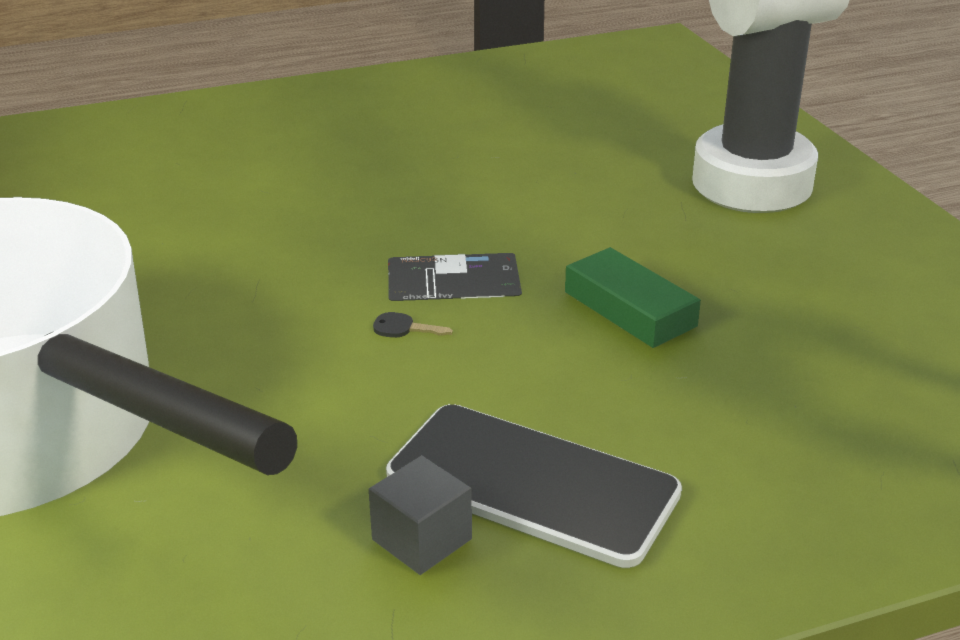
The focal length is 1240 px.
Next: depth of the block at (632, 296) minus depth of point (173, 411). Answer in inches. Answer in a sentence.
Behind point (173, 411), at a greater camera distance, sits the block at (632, 296), by 9.4 inches.
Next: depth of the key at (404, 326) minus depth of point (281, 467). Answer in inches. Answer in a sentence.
Behind point (281, 467), at a greater camera distance, sits the key at (404, 326), by 10.6 inches.
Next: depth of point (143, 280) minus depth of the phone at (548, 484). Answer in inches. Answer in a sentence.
Behind the phone at (548, 484), at a greater camera distance, sits point (143, 280), by 7.2 inches.
